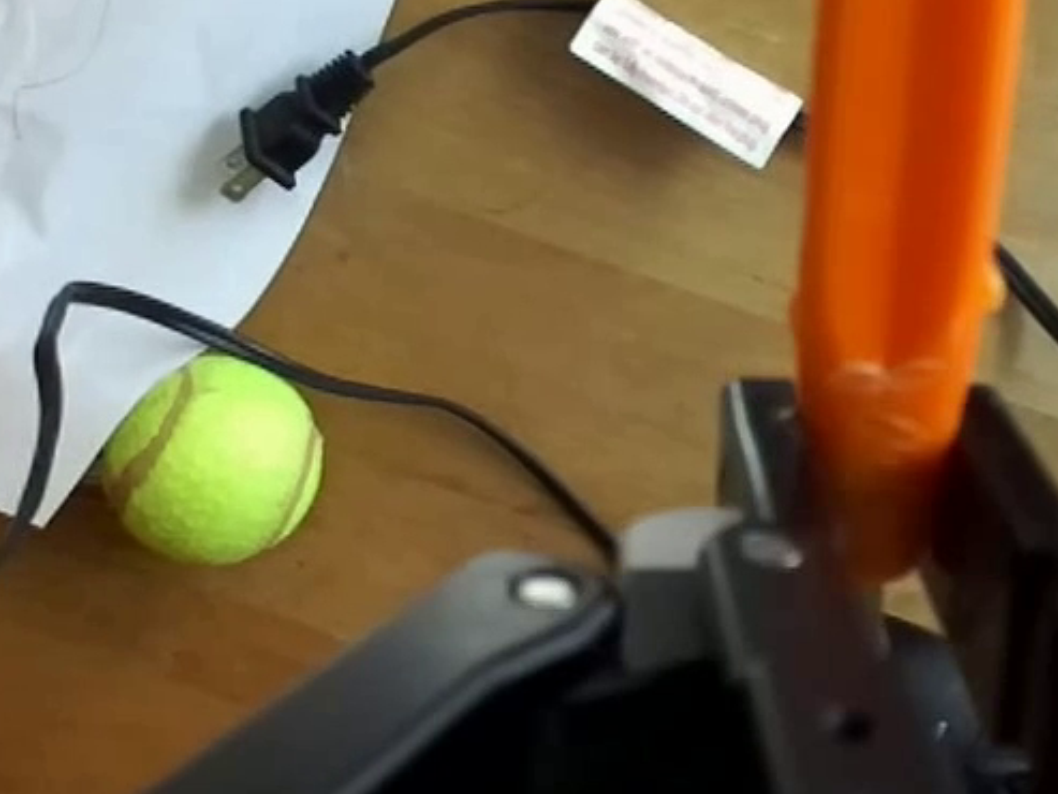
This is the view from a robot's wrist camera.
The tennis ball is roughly 2.4in across.
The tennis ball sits 17.6in from the camera.
